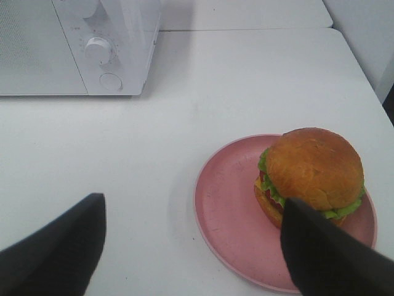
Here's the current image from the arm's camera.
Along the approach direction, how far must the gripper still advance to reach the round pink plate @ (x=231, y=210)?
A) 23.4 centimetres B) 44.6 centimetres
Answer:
A
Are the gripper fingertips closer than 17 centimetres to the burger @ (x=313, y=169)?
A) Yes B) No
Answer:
B
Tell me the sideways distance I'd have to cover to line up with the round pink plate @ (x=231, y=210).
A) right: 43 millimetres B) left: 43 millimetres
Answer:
A
